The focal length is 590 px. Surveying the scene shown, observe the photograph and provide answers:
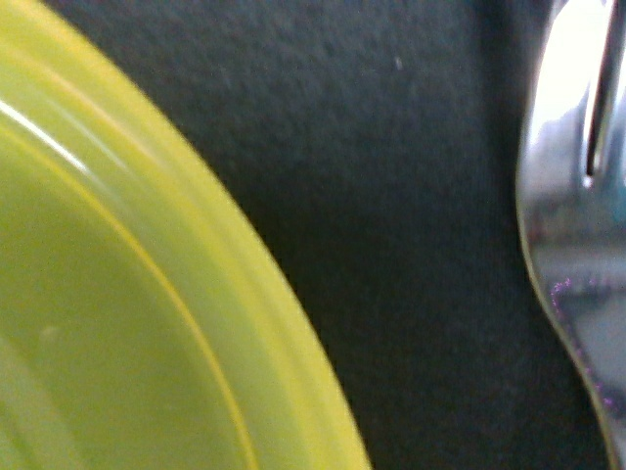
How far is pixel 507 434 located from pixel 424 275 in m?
0.024

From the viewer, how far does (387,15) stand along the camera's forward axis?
80mm

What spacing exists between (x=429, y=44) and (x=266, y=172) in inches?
1.09

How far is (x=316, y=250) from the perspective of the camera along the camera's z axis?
0.080 meters

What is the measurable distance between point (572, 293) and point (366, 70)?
0.040 metres

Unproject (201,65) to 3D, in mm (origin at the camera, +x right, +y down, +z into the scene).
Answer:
(-15, -23, 80)

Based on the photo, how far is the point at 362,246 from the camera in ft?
0.262

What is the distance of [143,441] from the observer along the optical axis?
7.9cm

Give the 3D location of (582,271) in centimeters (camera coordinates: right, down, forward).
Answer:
(3.5, 0.5, 7.9)

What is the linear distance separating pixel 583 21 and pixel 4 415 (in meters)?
0.092

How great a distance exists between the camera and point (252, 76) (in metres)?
0.080

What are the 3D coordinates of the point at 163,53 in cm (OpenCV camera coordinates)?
(-2.0, -2.4, 8.0)

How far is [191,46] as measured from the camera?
80 mm

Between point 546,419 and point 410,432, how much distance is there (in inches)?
0.71

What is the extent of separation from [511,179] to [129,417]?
60 millimetres

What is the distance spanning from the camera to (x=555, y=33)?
79 millimetres

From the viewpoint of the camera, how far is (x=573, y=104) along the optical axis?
7.9cm

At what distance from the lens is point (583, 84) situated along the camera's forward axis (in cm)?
7.8
